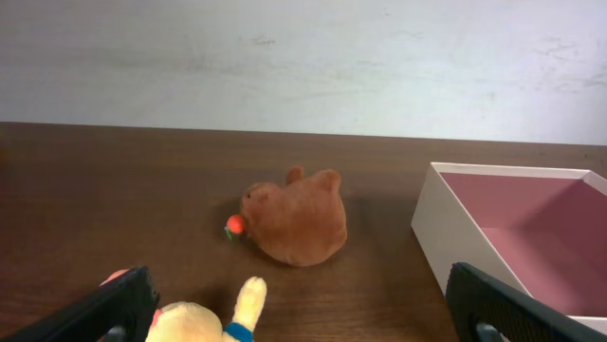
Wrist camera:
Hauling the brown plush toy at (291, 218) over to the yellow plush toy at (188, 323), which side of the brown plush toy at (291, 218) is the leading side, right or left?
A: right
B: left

B

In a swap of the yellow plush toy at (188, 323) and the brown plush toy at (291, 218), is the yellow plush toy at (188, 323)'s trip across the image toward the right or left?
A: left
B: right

B

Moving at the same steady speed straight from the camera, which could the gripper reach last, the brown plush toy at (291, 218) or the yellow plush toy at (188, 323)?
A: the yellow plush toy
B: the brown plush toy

B

